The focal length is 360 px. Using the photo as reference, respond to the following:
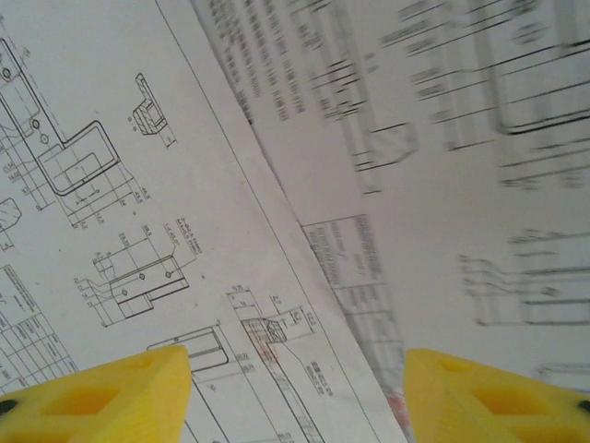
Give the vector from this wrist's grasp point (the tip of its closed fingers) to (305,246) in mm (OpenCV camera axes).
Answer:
(4, -27, 50)

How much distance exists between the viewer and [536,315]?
11.5cm

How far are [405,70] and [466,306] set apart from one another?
8.0 centimetres

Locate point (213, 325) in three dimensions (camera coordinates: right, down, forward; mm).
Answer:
(-39, 48, 172)

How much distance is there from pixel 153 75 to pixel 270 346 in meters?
0.125

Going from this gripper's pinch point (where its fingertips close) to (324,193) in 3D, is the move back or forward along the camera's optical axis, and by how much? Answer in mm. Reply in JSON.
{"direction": "forward", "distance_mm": 38}

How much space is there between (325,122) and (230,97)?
0.124ft

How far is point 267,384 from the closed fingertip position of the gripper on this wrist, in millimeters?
90

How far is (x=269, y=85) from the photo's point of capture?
12.4 cm

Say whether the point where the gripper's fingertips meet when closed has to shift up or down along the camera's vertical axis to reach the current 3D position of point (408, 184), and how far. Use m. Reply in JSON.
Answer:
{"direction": "up", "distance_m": 0.049}

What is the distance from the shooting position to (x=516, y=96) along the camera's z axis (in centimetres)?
9.5

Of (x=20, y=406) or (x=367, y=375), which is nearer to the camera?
(x=20, y=406)

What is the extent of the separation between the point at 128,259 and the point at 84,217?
0.031 meters

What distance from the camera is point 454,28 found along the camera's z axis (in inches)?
3.75

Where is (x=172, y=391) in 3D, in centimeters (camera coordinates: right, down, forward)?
(-2.8, 3.9, 8.3)

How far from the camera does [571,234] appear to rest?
10.2 centimetres

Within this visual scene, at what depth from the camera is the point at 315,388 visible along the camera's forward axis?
16.5 centimetres

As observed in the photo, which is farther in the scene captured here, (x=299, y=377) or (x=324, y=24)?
(x=299, y=377)

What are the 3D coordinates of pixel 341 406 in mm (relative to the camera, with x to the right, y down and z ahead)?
(21, 83, 164)

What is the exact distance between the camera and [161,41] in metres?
0.135

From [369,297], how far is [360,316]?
0.033 ft

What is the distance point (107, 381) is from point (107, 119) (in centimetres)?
12.3

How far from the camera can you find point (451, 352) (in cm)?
13.3

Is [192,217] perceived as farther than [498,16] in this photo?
Yes

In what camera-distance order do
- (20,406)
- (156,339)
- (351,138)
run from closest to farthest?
1. (20,406)
2. (351,138)
3. (156,339)

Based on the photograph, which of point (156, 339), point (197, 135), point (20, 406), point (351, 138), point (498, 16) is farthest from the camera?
point (156, 339)

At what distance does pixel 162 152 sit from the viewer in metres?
0.153
